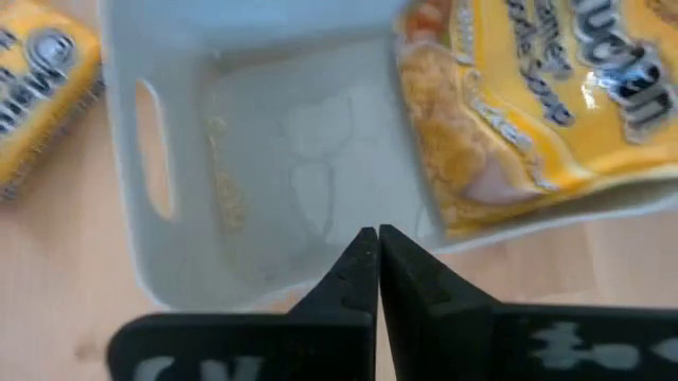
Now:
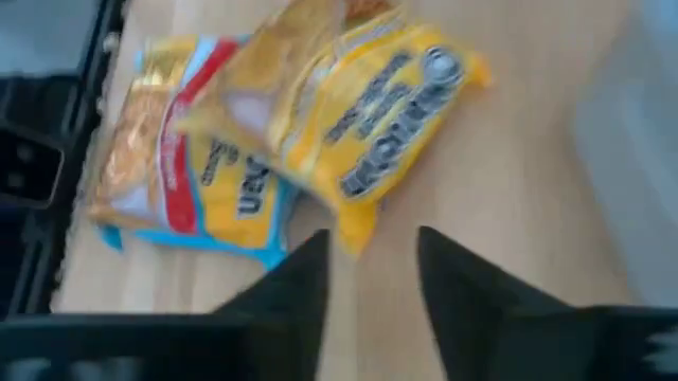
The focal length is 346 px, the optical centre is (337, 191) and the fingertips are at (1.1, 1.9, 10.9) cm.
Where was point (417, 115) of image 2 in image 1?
[24, 98]
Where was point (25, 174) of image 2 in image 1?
out of view
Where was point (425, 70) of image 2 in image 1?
[31, 54]
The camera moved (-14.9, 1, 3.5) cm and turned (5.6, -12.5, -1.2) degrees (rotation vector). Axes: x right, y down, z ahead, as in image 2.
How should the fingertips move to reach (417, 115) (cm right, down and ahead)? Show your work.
In image 1: (24, 98)
Lens distortion: small
Without the rotation = (24, 98) rotated by (-5.6, 12.5, 1.2) degrees = (146, 140)
Disparity in x = 146 - 417 = -271 px
Pixels from centre = 146 - 337 = -191 px
Depth = (focal length × move right - pixels from centre × move ahead) / disparity = (346 × (-14.9) - (-191) × 3.5) / (-271) = (-5155.4 - (-668.5)) / (-271) = -4486.9 / (-271) = 16.6 cm
Right of the camera = (x - centre x) × depth / focal length = (417 - 337) × 16.6 / 346 = 3.8 cm
Down from the camera = (y - centre y) × depth / focal length = (115 - 191) × 16.6 / 346 = -3.6 cm
From the fingertips = (right, down, depth) - fingertips = (3.8, -3.6, 16.6) - (1.1, 1.9, 10.9) = (2.7, -5.5, 5.7) cm
Between the fingers? no
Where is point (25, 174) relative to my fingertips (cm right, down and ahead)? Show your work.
In image 1: out of view, so can't triangulate
Depth ≈ 20.6 cm
Right of the camera ≈ -18.9 cm
Down from the camera ≈ -1.0 cm
From the fingertips = (right, down, depth) - fingertips = (-18.9, -1.0, 20.6) - (1.1, 1.9, 10.9) = (-20.0, -2.9, 9.7) cm
Between the fingers? no
